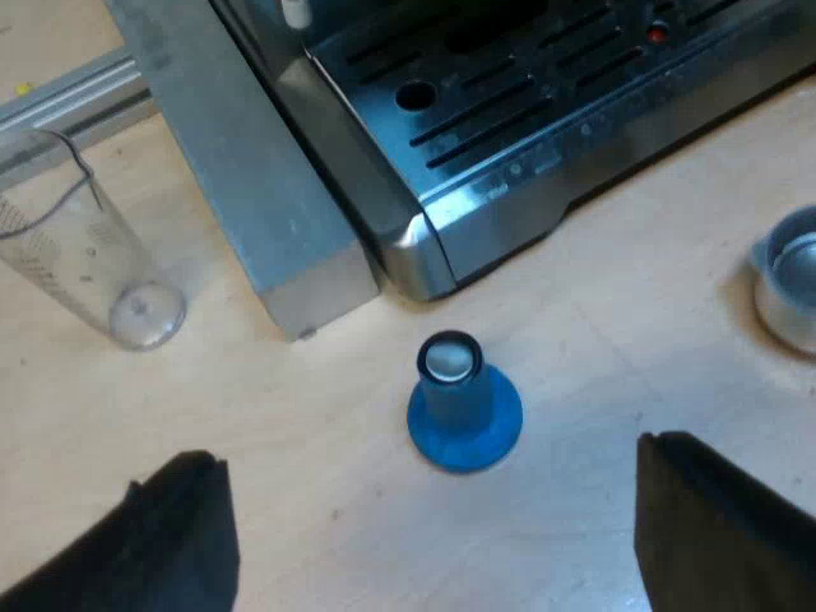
open gripper how much for the blue tamper at x=462, y=408? Measure in cm. Leave out the unit.
4.9
The holder at x=794, y=278 — depth? Measure in cm. Leave out the unit.
34.3
Please tell me the depth of the aluminium rail at x=70, y=96 as seen from the camera. Measure in cm. Leave out the unit.
43.7
Which is nearer in depth, the blue tamper at x=462, y=408 or the espresso machine at x=370, y=191?
blue tamper
